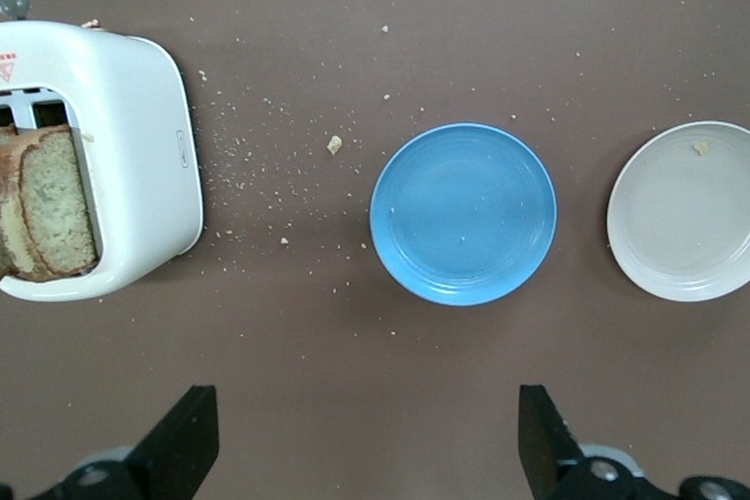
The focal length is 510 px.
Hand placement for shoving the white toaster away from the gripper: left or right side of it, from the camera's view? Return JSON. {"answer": "right"}
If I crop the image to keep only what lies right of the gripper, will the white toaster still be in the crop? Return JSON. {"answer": "no"}
